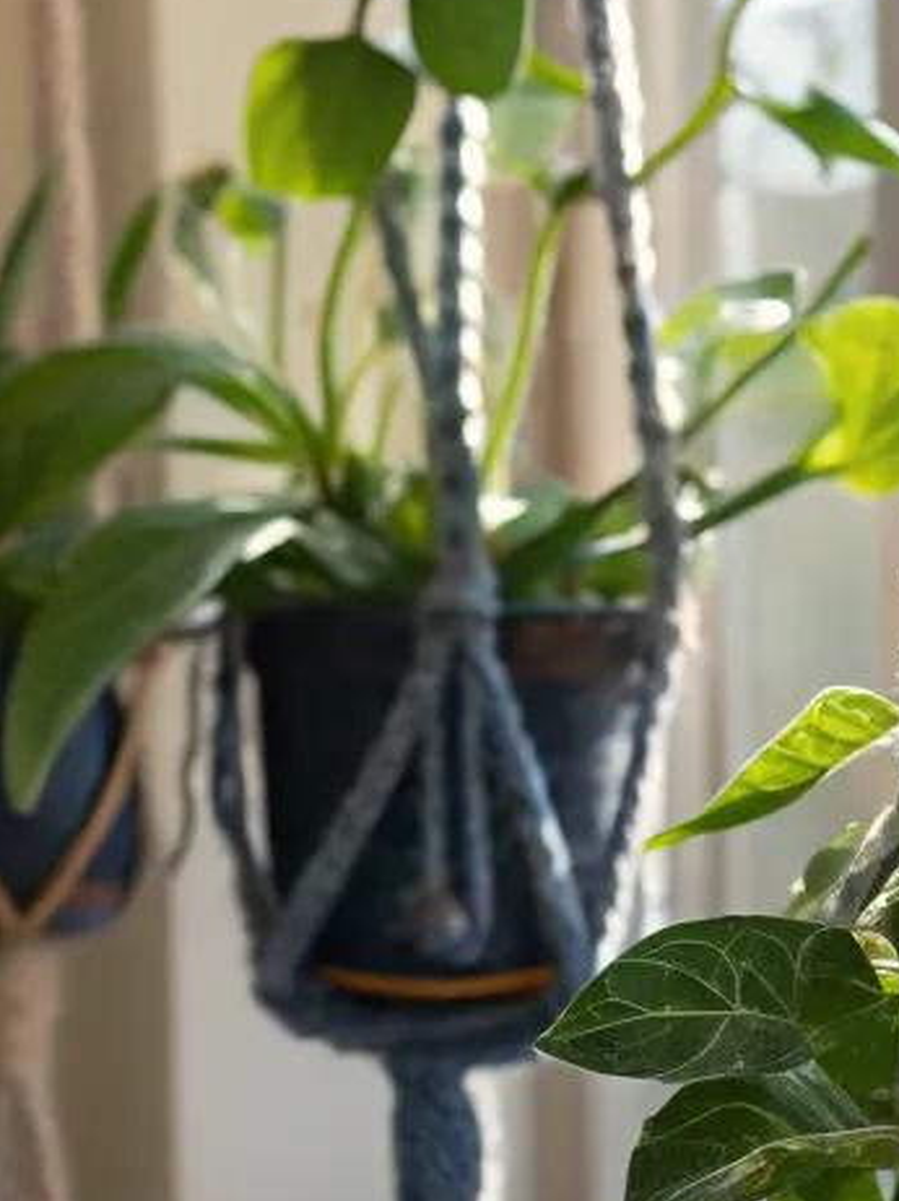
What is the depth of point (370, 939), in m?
0.91
